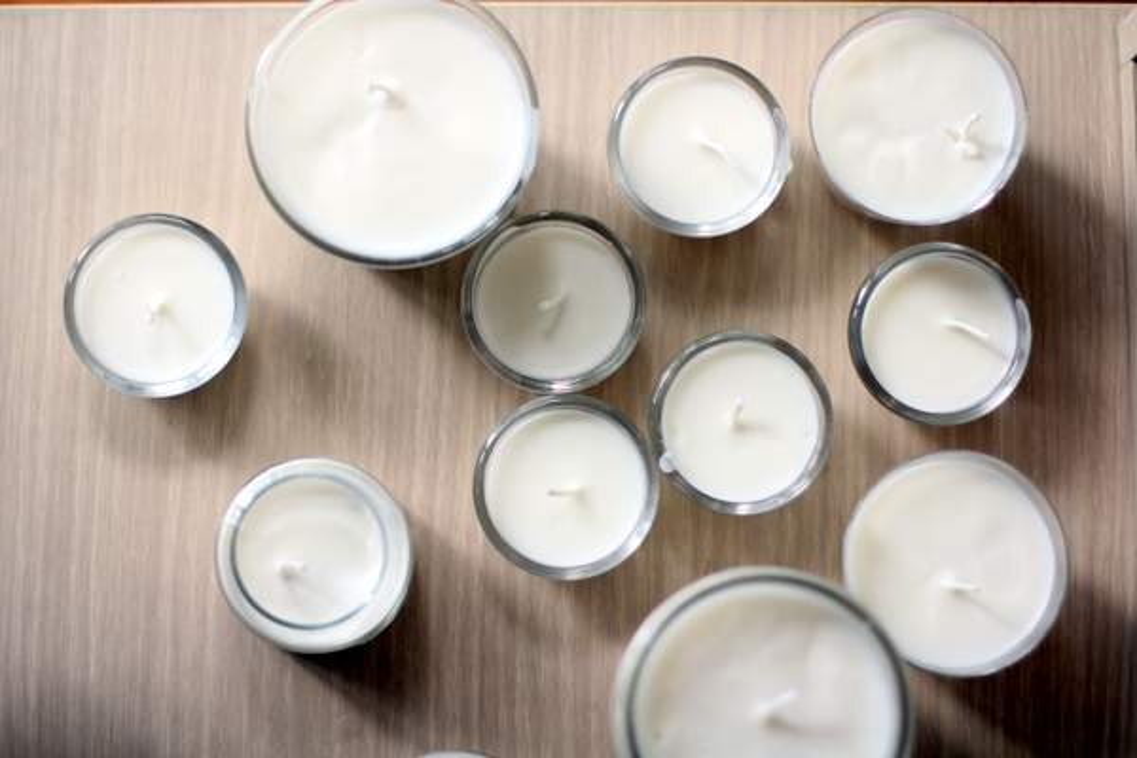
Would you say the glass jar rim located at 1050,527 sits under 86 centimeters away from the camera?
Yes.
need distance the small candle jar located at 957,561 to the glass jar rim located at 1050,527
Looks like 3.3 centimeters.
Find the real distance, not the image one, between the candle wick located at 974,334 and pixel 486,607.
Approximately 19.8 centimeters.
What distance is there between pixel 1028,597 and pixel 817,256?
Looks like 14.0 centimeters.
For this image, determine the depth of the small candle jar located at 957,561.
It's about 57.6 centimeters away.
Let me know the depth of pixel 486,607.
Depth: 59.6 centimeters.
